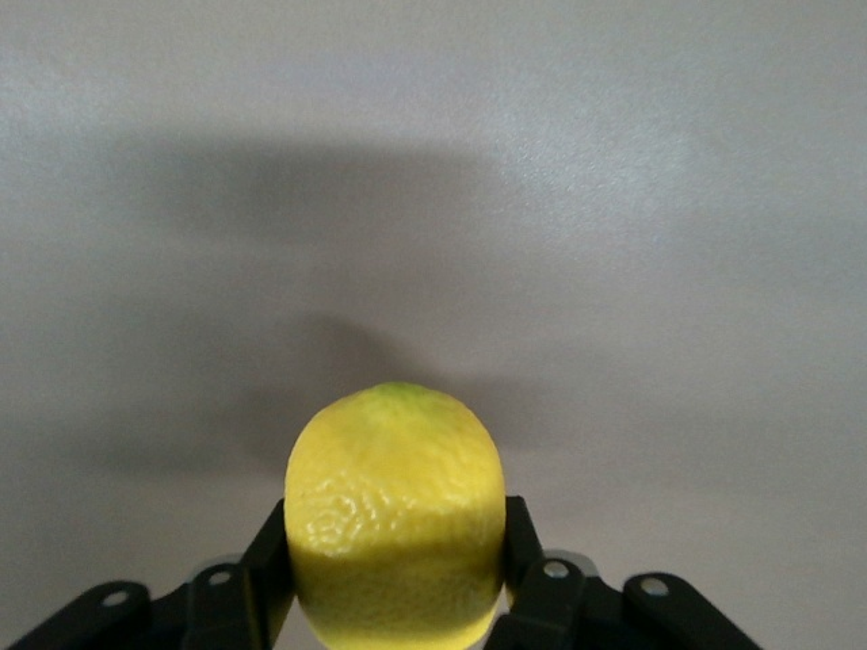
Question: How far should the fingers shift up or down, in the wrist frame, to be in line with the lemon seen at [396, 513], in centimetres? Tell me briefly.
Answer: You need 2.1 centimetres up.

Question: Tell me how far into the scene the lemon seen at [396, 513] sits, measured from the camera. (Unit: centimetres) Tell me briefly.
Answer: It's roughly 12.1 centimetres from the lens.

